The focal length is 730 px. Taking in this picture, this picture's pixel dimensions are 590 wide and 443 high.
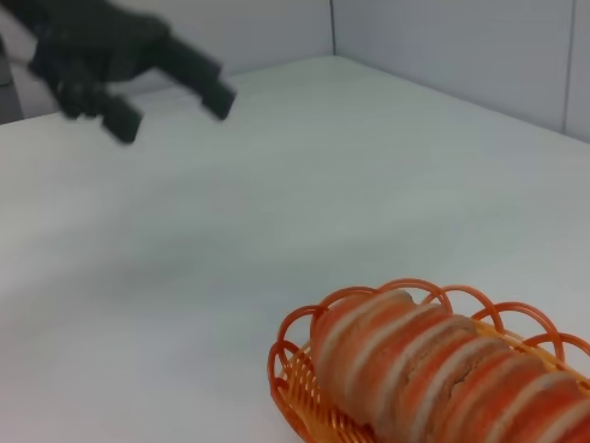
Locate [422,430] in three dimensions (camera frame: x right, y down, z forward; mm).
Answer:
(48, 78, 275)

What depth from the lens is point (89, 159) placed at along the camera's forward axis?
0.719 metres

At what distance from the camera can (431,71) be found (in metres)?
0.814

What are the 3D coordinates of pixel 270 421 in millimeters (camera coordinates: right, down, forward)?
(-12, 96, 350)

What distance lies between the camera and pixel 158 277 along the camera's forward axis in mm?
489

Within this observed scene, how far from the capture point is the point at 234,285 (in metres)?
0.469

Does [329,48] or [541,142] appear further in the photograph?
[329,48]

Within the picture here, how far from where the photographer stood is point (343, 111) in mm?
779

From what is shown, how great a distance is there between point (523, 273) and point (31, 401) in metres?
0.290

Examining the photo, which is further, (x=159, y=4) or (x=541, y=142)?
(x=159, y=4)

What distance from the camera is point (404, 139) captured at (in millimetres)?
682

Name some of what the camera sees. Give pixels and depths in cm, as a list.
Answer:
- basket (319, 415): 32.2 cm

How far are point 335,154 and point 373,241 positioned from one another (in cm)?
17.8

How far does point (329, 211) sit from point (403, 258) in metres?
0.095

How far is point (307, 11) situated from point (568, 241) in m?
0.607

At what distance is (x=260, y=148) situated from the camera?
69.8cm

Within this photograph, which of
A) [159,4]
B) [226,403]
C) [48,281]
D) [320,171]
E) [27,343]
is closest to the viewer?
[226,403]

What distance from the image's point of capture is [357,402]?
0.983 ft
